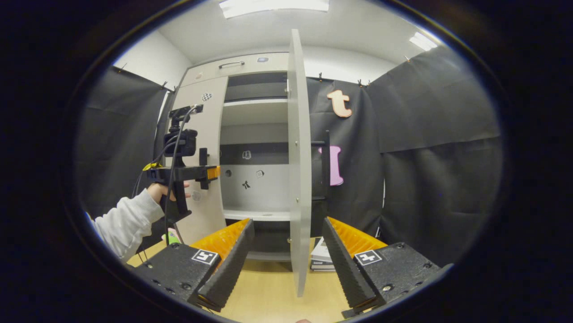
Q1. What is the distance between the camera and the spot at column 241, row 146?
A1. 26.2 centimetres.

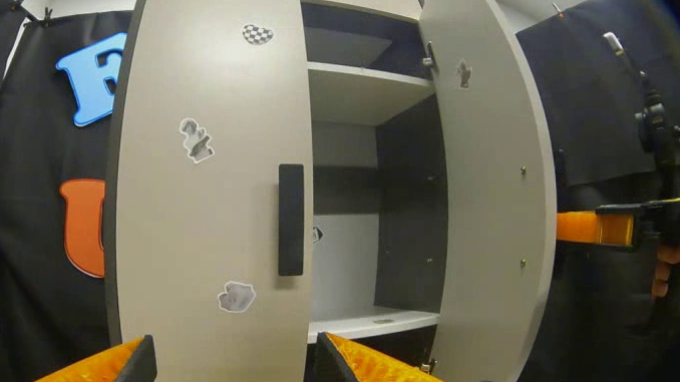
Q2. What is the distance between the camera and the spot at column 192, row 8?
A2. 37.5 centimetres.

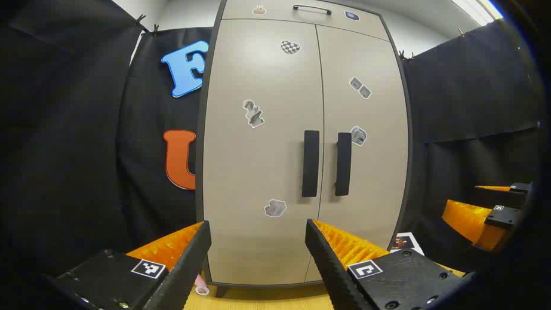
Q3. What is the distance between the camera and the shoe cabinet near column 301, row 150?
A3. 38.7 centimetres.

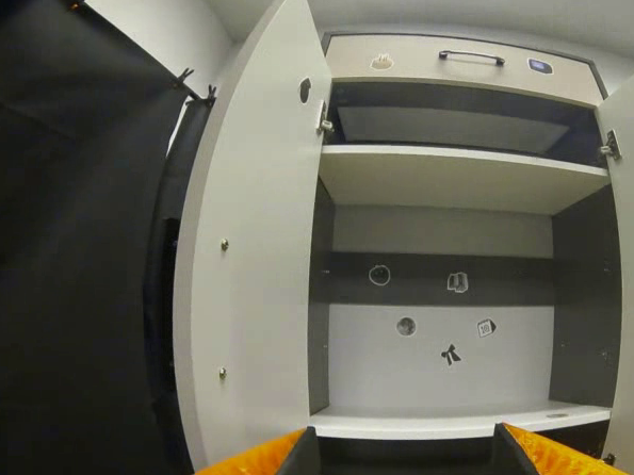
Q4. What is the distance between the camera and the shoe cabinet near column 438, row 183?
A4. 52.3 centimetres.

